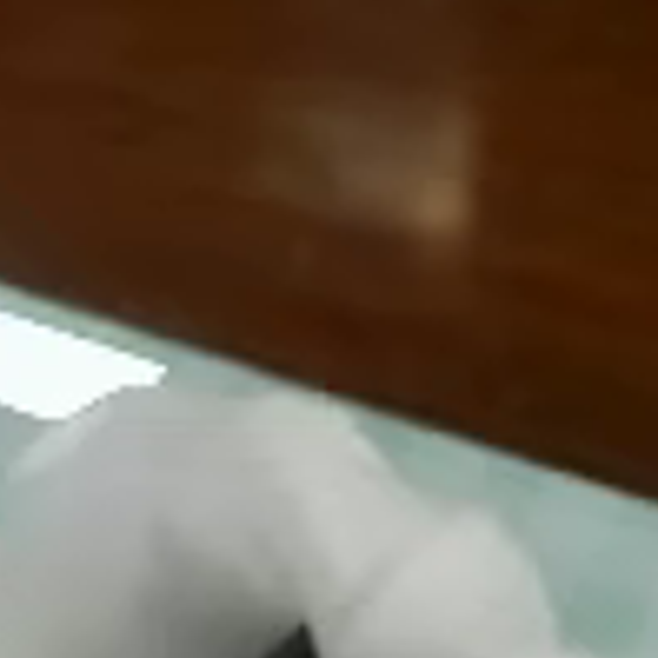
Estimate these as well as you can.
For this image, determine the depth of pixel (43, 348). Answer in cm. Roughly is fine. Its depth is about 90 cm.
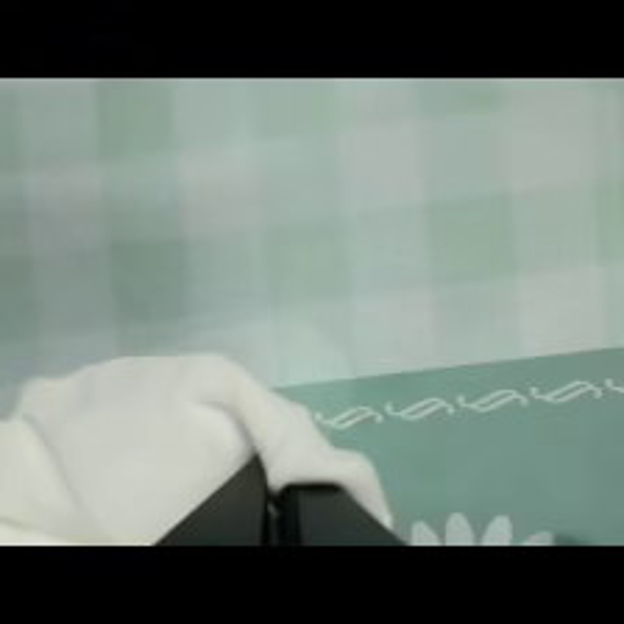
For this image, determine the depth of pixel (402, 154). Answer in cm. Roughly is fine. Its depth is about 34 cm.
